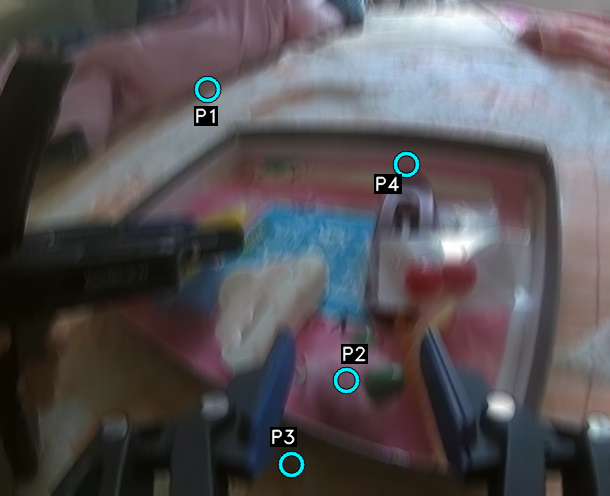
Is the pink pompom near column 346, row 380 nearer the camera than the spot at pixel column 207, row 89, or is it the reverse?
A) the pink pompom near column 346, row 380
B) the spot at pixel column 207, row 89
A) the pink pompom near column 346, row 380

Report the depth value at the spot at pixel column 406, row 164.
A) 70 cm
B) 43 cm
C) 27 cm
C) 27 cm

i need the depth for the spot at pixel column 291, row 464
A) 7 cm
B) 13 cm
B) 13 cm

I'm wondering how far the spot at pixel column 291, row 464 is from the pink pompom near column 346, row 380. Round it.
5 cm

